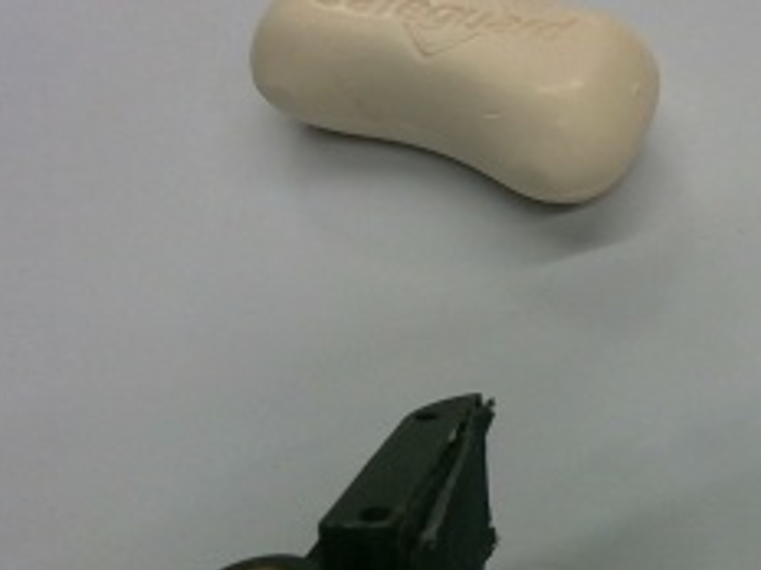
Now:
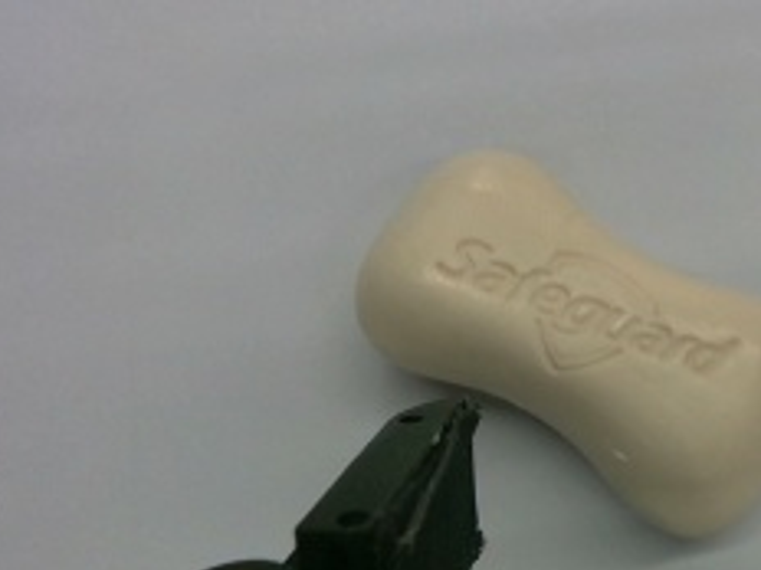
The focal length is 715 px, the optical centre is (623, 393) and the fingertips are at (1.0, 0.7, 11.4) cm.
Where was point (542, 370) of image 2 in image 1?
[414, 61]
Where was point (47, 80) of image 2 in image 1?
out of view
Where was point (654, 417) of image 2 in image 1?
[514, 72]
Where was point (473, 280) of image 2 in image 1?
[348, 4]
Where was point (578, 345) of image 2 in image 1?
[442, 35]
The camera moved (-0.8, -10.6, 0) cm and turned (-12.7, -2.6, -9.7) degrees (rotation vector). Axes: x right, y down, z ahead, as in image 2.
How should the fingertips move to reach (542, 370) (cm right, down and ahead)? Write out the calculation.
In image 1: (414, 61)
Lens distortion: small
With the camera's turn undone = (414, 61) rotated by (12.7, 2.6, 9.7) degrees = (502, -186)
Parallax in y = -186 - 370 = -556 px
Pixels from centre = -186 - 393 = -579 px
Depth = (focal length * move down - pixels from centre * move ahead) / parallax = (715 * (-10.6) - (-579) * 0) / (-556) = (-7579 - 0) / (-556) = -7579 / (-556) = 13.6 cm
Right of the camera = (x - centre x) * depth / focal length = (542 - 623) * 13.6 / 715 = -1.5 cm
Down from the camera = (y - centre y) * depth / focal length = (370 - 393) * 13.6 / 715 = -0.4 cm
From the fingertips = (right, down, depth) - fingertips = (-1.5, -0.4, 13.6) - (1.0, 0.7, 11.4) = (-2.5, -1.1, 2.2) cm
Between the fingers? no
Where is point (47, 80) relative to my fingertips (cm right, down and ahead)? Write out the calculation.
In image 1: out of view, so can't triangulate
Estimated depth ~ 16.9 cm
Right of the camera ~ -13.8 cm
Down from the camera ~ -7.5 cm
From the fingertips = (right, down, depth) - fingertips = (-13.8, -7.5, 16.9) - (1.0, 0.7, 11.4) = (-14.8, -8.2, 5.5) cm
Between the fingers? no
